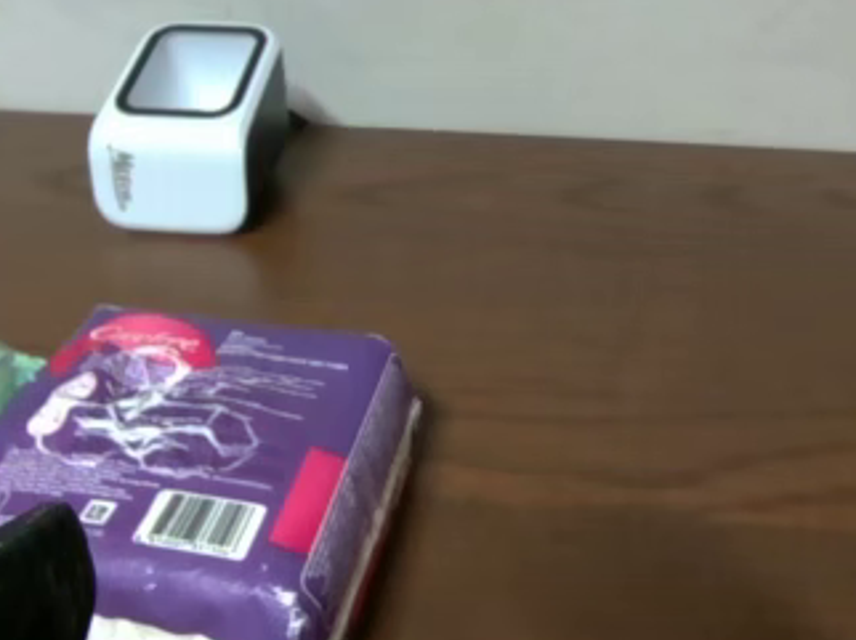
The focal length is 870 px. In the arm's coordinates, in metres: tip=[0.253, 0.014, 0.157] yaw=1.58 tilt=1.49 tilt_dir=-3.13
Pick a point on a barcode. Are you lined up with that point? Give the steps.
Barcode: pixel (195, 521)
Where the gripper would land, going straight down: below the image
Offset right in the image ≈ -0.086 m
Offset up in the image ≈ 0.105 m
Image right, in the arm's axes = (cos(yaw), sin(yaw)) = (cos(1.58), sin(1.58)) = (-0.009, 1.000)
Image up, in the arm's axes = (-sin(yaw), cos(yaw)) = (-1.000, -0.009)
Move = offset right · image right + offset up · image up = -0.086 · (-0.009, 1.000) + 0.105 · (-1.000, -0.009) = (-0.104, -0.087) m
Goal = tip + move = (0.253, 0.014) + (-0.104, -0.087) = (0.149, -0.073) m
Distance to move = √((-0.104)² + (-0.087)²) = 0.136 m
Lined up (within 0.02 m)? 0.136 ≥ 0.02, so no
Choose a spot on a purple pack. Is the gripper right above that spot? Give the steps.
Purple pack: pixel (214, 434)
Where the gripper would land, going straight down: below the image
Offset right in the image ≈ -0.091 m
Offset up in the image ≈ 0.138 m
Image right, in the arm's axes = (cos(yaw), sin(yaw)) = (cos(1.58), sin(1.58)) = (-0.009, 1.000)
Image up, in the arm's axes = (-sin(yaw), cos(yaw)) = (-1.000, -0.009)
Move = offset right · image right + offset up · image up = -0.091 · (-0.009, 1.000) + 0.138 · (-1.000, -0.009) = (-0.137, -0.092) m
Goal = tip + move = (0.253, 0.014) + (-0.137, -0.092) = (0.116, -0.078) m
Distance to move = √((-0.137)² + (-0.092)²) = 0.165 m
Lined up (within 0.02 m)? 0.165 ≥ 0.02, so no
